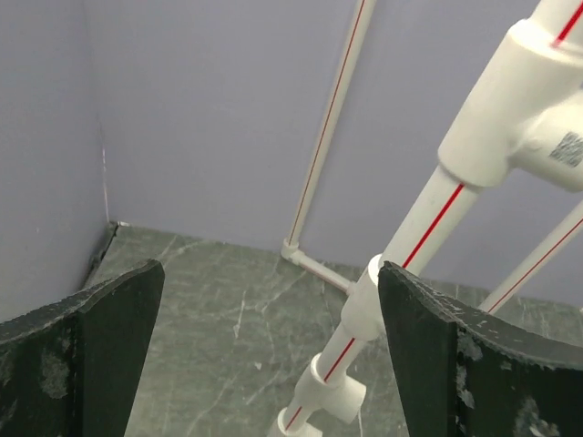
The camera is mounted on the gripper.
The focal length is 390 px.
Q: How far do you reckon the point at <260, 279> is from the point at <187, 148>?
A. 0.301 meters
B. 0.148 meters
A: A.
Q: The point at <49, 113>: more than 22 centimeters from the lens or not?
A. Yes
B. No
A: A.
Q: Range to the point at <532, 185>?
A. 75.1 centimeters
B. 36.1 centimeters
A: A.
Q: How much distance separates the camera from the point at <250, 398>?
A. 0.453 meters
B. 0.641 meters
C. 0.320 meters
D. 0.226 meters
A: B.
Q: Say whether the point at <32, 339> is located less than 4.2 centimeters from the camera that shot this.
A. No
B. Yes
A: A.
